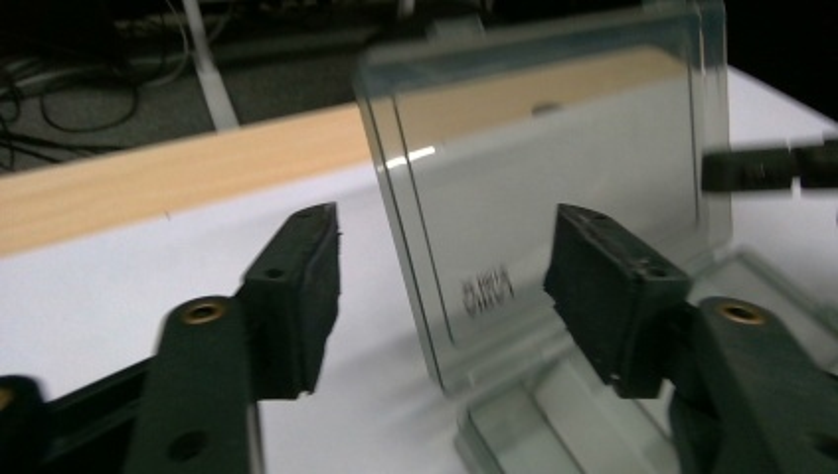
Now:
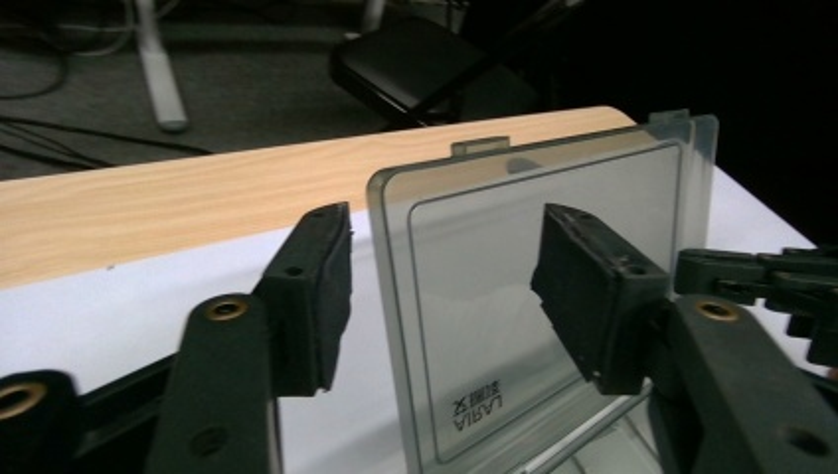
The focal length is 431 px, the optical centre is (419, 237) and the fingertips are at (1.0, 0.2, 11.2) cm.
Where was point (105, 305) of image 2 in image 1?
[165, 245]
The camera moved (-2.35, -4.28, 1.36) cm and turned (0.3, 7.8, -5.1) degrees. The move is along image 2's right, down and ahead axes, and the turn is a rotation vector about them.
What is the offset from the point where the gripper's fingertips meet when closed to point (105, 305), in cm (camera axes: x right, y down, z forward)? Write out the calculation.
In image 1: (165, 245)
Lens distortion: small
Corrected for the turn = (165, 245) rotated by (-0.3, -7.8, 5.1) degrees = (79, 221)
Shift in y = 221 - 305 = -84 px
Pixels from centre = 221 - 237 = -16 px
Depth = (focal length * move down - pixels from centre * move ahead) / shift = (431 * (-4.28) - (-16) * 1.36) / (-84) = (-1844.68 - (-21.76)) / (-84) = -1822.92 / (-84) = 21.7 cm
Right of the camera: about -16.0 cm
Down from the camera: about 3.5 cm
From the fingertips = (right, down, depth) - fingertips = (-16.0, 3.5, 21.7) - (1.0, 0.2, 11.2) = (-17.0, 3.3, 10.5) cm
Between the fingers? no
